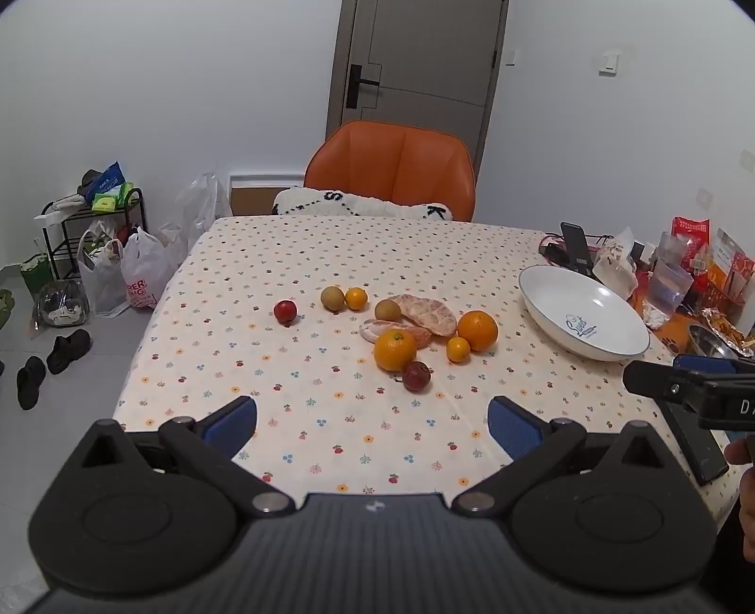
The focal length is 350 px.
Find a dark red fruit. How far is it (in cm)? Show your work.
Location: (415, 376)
Edges: (416, 361), (416, 392)
Span in the image = 392 - 361 = 31 px
Physical span ≈ 2.7 cm
Distance from the camera = focal length * physical span / span in the image = 350 * 2.7 / 31 = 30.5 cm
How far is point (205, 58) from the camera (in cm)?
120.7
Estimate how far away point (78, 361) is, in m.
1.131
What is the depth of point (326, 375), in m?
0.306
